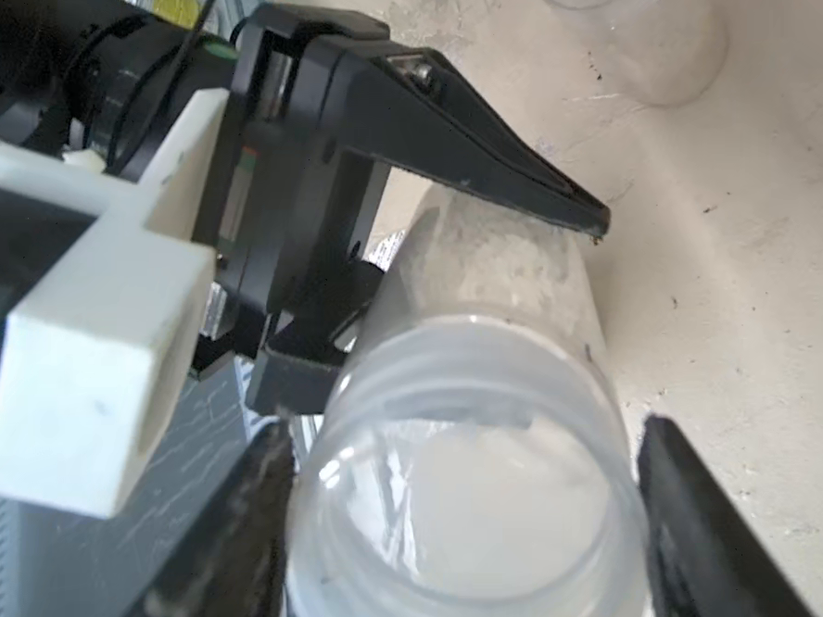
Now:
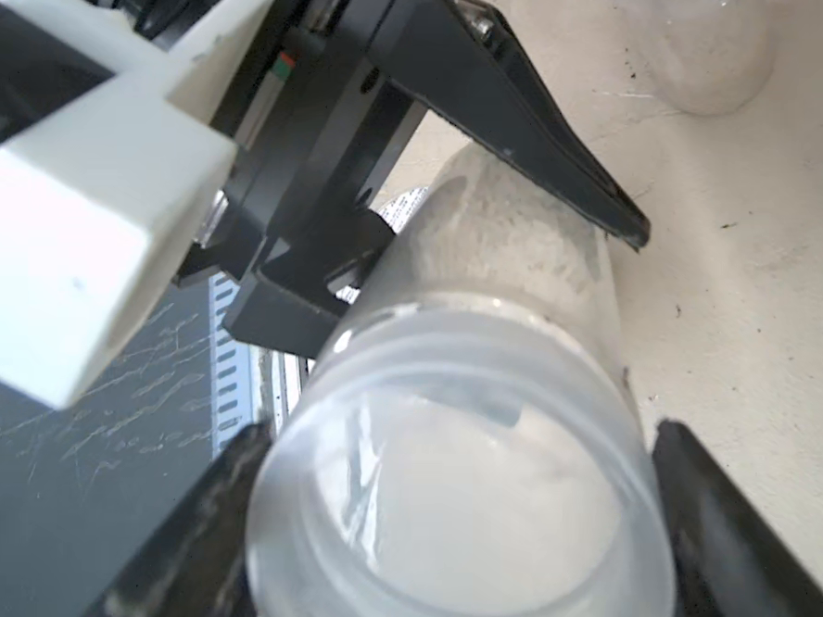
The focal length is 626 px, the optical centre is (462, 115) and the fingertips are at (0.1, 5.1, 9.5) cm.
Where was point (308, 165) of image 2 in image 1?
[291, 240]
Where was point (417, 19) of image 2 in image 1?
[356, 87]
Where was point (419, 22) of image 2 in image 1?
[358, 89]
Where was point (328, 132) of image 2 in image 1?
[302, 207]
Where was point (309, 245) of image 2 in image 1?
[310, 310]
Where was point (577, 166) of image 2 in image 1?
[532, 179]
